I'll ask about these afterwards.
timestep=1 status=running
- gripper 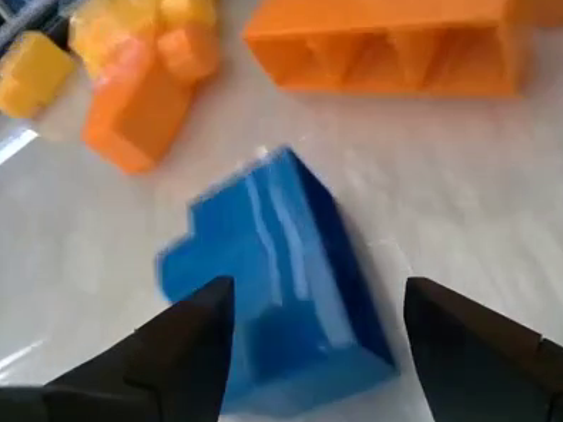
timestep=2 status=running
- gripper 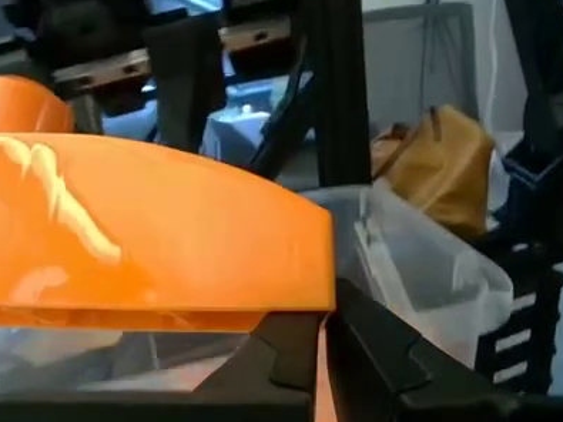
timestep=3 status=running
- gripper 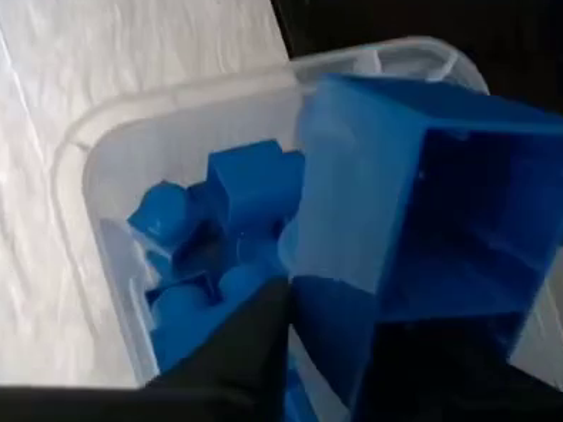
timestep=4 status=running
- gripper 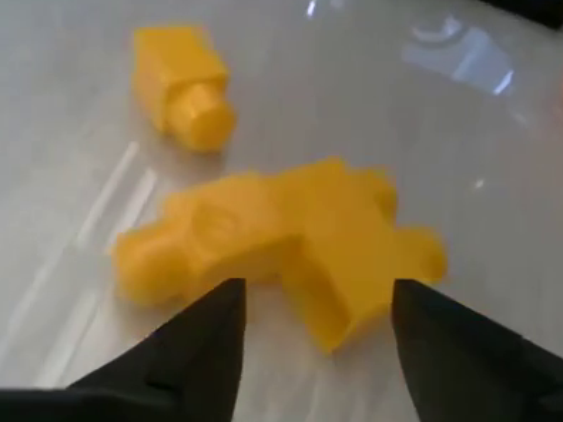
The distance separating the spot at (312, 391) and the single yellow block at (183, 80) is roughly one hundred thirty-three millimetres.
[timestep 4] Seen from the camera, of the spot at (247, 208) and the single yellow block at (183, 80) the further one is the single yellow block at (183, 80).
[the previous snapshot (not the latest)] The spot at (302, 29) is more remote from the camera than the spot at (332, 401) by two hundred sixty-six millimetres.
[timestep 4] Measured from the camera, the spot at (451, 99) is three hundred one millimetres away.
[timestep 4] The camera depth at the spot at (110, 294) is one hundred sixty-three millimetres.
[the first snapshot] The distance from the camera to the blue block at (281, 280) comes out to one hundred thirteen millimetres.
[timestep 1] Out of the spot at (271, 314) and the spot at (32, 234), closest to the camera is the spot at (271, 314).
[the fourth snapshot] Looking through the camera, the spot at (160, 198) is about one hundred ninety-three millimetres away.
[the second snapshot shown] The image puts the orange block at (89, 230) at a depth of eighty-nine millimetres.
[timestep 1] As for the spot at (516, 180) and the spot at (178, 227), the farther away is the spot at (178, 227).
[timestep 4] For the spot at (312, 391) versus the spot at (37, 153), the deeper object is the spot at (37, 153).
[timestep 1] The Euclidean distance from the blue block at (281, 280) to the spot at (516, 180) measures seventy-two millimetres.
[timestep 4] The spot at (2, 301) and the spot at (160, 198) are seventy millimetres apart.
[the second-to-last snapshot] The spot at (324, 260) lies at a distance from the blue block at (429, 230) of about twenty-five millimetres.
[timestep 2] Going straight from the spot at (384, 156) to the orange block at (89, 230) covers one thousand one hundred forty-three millimetres.
